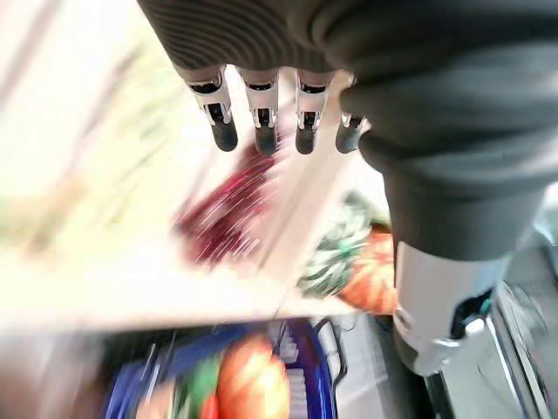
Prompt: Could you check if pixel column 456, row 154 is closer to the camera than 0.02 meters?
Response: no

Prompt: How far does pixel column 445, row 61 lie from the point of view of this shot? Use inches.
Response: The camera is separated from pixel column 445, row 61 by 1.7 inches.

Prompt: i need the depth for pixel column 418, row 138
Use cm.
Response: Pixel column 418, row 138 appears at a camera distance of 5.1 centimeters.

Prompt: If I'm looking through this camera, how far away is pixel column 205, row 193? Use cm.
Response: Pixel column 205, row 193 has a depth from the camera of 40.8 centimeters.

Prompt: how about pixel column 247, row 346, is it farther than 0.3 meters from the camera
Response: yes

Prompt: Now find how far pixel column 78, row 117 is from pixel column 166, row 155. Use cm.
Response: distance from pixel column 166, row 155 to pixel column 78, row 117 is roughly 9.7 centimeters

